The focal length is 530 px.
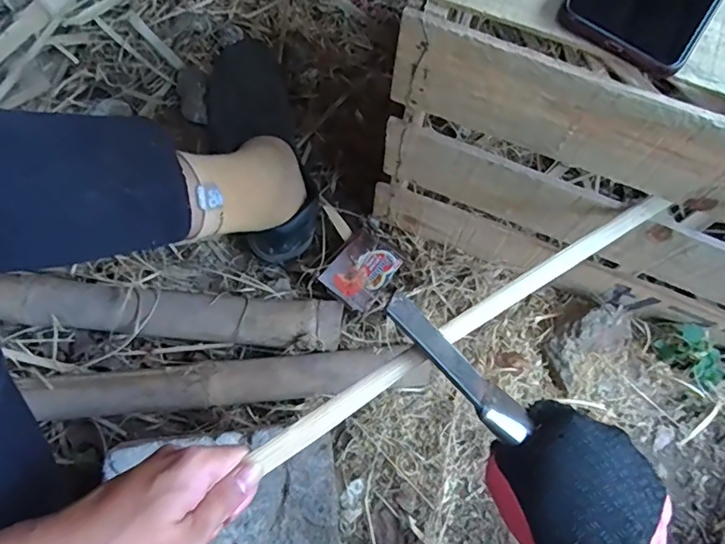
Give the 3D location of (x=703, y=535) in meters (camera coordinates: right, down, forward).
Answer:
(0.366, 0.283, 0.565)

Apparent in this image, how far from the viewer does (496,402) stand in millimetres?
357

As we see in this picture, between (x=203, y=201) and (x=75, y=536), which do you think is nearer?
(x=75, y=536)

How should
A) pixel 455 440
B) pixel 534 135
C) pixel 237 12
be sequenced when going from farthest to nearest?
pixel 237 12, pixel 455 440, pixel 534 135

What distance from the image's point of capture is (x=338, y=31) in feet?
2.435

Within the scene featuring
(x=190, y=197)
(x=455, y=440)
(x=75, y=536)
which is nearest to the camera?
(x=75, y=536)

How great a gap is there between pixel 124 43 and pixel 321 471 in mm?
613

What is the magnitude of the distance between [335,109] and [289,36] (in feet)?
0.440

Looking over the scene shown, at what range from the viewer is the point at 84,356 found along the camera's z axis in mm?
573

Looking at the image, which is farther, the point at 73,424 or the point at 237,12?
the point at 237,12

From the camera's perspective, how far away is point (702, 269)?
0.460 metres

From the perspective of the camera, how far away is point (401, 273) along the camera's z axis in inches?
24.19

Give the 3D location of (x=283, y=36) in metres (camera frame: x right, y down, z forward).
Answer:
(-0.109, -0.326, 0.729)

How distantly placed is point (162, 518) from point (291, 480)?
0.644 ft

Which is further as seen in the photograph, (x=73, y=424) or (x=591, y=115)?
(x=73, y=424)

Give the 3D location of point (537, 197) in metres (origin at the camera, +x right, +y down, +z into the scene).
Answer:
(0.154, -0.066, 0.463)

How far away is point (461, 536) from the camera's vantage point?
0.550 meters

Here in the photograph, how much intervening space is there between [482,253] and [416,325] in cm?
28.4

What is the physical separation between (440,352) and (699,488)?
0.439m

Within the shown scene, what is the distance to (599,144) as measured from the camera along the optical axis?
37.1cm

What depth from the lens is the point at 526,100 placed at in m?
0.360

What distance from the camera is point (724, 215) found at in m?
0.389

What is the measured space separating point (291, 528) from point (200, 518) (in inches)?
7.13
